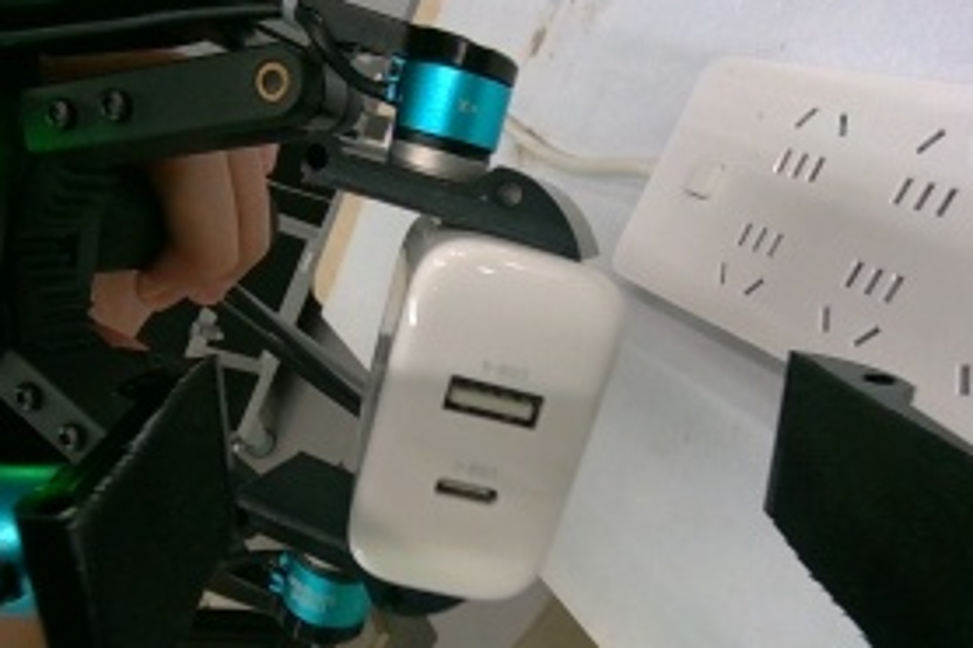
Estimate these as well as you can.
I'd like to know the width of the white plug adapter near (495, 352). I need it in centimeters.
Answer:
Approximately 2.7 cm
Please estimate the real-world length of the white plug adapter near (495, 352), taking its longest visible dimension. I need it in centimeters.
Answer:
Approximately 4.6 cm
